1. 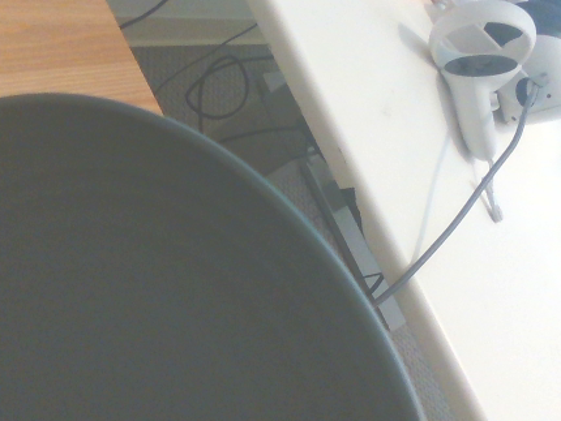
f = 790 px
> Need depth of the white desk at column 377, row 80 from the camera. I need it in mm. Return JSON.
{"estimate_mm": 656}
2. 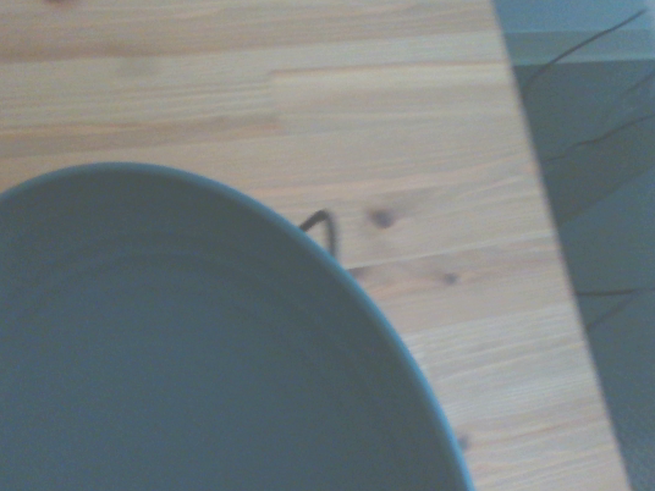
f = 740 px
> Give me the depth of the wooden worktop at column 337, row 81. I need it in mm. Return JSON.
{"estimate_mm": 490}
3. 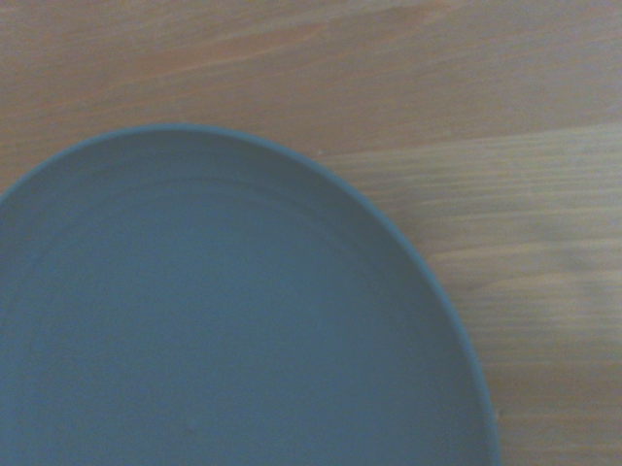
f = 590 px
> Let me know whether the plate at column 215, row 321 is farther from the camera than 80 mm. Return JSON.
{"estimate": true}
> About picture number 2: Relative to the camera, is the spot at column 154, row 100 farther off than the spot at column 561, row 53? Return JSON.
{"estimate": false}
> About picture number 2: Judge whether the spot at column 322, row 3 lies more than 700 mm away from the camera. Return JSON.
{"estimate": false}
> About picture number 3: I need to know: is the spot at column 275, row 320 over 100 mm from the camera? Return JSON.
{"estimate": true}
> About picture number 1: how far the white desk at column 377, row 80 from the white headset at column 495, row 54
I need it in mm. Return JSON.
{"estimate_mm": 176}
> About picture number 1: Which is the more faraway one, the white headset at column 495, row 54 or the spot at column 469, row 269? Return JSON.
{"estimate": "white headset at column 495, row 54"}
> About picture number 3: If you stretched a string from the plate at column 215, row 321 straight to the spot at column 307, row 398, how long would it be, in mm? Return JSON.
{"estimate_mm": 38}
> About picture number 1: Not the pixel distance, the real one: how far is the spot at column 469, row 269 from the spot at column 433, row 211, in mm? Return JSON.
{"estimate_mm": 54}
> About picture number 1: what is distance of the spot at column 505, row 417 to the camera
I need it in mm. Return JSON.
{"estimate_mm": 575}
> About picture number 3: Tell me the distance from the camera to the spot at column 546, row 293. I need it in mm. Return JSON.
{"estimate_mm": 159}
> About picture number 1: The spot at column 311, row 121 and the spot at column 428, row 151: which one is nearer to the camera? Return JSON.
{"estimate": "spot at column 311, row 121"}
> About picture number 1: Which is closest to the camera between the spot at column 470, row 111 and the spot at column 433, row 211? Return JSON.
{"estimate": "spot at column 433, row 211"}
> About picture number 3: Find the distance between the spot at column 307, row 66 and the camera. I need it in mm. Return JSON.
{"estimate_mm": 183}
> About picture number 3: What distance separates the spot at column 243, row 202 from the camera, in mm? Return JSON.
{"estimate_mm": 181}
